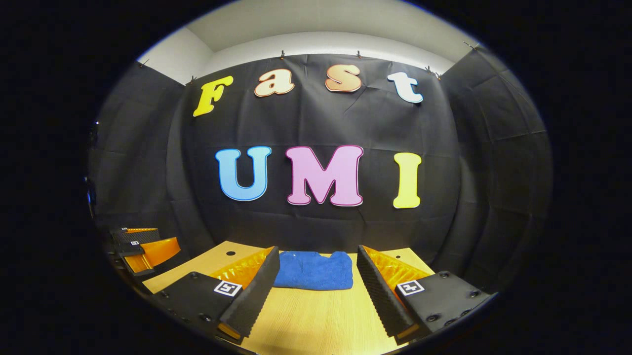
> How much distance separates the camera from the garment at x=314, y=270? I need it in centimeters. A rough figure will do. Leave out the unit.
60
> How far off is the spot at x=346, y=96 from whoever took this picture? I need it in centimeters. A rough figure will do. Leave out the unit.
72
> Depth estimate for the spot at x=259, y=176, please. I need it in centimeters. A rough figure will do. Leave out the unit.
75
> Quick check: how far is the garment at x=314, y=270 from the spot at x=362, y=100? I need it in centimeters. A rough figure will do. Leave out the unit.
97
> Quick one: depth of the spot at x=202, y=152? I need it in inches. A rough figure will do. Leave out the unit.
30
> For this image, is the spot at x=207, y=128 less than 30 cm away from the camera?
No.
